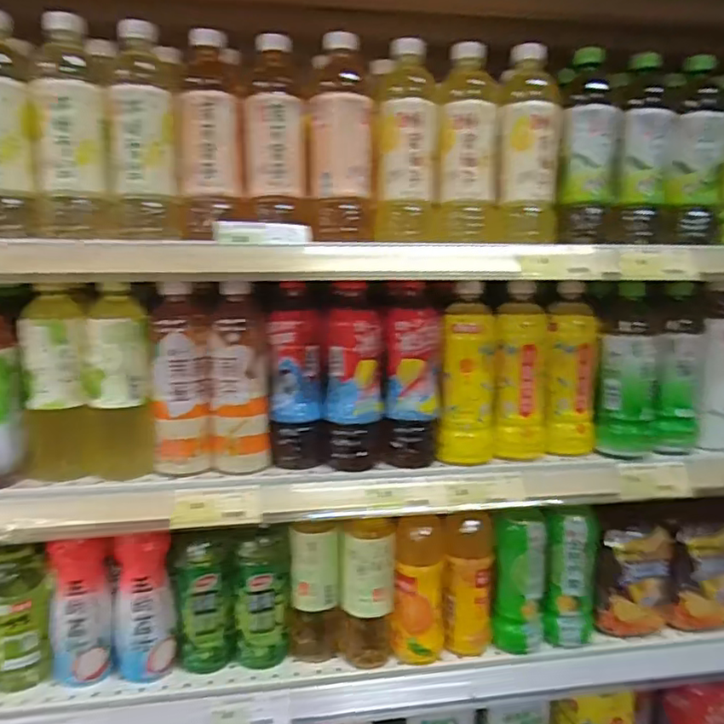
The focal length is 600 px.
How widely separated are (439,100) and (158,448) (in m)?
0.478

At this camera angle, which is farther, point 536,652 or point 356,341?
point 536,652

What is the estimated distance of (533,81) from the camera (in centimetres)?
64.4

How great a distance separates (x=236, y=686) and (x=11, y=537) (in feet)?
0.976

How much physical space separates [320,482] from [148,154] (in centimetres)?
38.0

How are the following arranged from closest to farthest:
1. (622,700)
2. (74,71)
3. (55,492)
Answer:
(74,71) < (55,492) < (622,700)

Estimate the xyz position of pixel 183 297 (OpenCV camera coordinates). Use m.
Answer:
(-0.189, -0.068, 0.636)

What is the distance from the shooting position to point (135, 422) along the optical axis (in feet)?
2.086

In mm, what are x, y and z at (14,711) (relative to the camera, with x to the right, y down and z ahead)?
(-371, 373, 639)

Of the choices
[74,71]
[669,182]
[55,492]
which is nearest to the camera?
[74,71]

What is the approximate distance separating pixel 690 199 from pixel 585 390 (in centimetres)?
24.8

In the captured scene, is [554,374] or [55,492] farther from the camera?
[554,374]

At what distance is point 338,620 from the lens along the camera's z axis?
2.371 feet

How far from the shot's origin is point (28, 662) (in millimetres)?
667

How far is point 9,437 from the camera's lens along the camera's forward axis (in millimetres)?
604

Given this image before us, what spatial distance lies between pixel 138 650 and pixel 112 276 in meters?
0.418

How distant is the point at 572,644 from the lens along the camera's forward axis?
74.8 cm

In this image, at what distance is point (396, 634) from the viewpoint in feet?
2.382

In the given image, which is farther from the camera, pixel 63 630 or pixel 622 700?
pixel 622 700

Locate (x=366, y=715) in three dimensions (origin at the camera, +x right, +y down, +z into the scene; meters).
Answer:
(0.006, 0.418, 0.710)

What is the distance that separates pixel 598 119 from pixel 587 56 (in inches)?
2.87

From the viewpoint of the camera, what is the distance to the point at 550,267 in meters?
0.612

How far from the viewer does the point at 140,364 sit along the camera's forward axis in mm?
621
